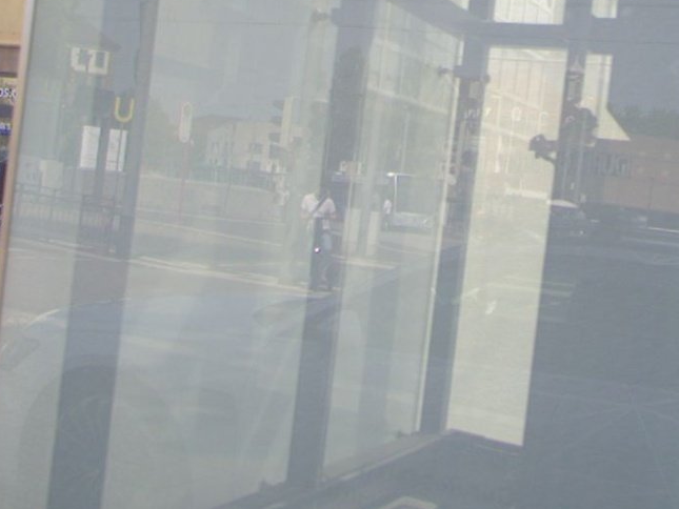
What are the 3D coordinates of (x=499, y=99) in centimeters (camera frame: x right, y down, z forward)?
(32, -29, 203)

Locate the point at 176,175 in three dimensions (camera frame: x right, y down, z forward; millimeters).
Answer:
(-367, -173, 2354)

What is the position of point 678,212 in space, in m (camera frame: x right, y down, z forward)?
(0.62, -0.07, 1.88)

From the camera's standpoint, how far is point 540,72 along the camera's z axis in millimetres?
1990

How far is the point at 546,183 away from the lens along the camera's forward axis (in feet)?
6.54

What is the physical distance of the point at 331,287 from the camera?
215cm

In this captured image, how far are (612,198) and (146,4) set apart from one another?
45.2 inches

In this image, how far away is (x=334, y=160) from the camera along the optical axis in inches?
86.3

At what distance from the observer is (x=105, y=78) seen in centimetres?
246

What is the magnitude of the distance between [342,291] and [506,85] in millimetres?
521

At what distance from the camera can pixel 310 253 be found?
221 centimetres

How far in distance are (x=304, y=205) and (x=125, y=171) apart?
1.57 feet

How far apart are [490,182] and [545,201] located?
12cm

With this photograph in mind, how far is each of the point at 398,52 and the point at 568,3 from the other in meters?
0.36

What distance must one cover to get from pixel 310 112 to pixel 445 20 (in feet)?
1.14

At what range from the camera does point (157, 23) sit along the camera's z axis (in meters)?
2.40

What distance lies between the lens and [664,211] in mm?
1899

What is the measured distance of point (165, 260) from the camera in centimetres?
236
